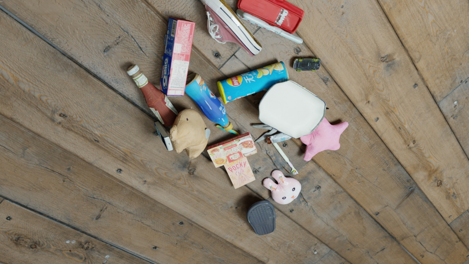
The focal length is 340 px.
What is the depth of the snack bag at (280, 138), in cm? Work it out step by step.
Edges: (267, 142), (290, 136)
Physical size ≈ 8.5 cm
Size in pixels = √((290 - 267)² + (142 - 136)²) = 24 px
Depth = focal length · physical size / size in pixels = 340 · 8.5 / 24 = 120.4 cm
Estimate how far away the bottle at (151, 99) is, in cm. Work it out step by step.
Edges: (129, 66), (173, 122)
Physical size ≈ 20.7 cm
Size in pixels = √((173 - 129)² + (122 - 66)²) = 71 px
Depth = focal length · physical size / size in pixels = 340 · 20.7 / 71 = 99.1 cm
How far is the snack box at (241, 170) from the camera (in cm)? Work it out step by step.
Edges: (234, 161), (245, 184)
Physical size ≈ 9.3 cm
Size in pixels = √((245 - 234)² + (184 - 161)²) = 25 px
Depth = focal length · physical size / size in pixels = 340 · 9.3 / 25 = 126.5 cm
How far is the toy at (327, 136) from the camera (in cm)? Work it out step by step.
Edges: (301, 141), (348, 123)
Physical size ≈ 18.1 cm
Size in pixels = √((348 - 301)² + (141 - 123)²) = 50 px
Depth = focal length · physical size / size in pixels = 340 · 18.1 / 50 = 123.1 cm
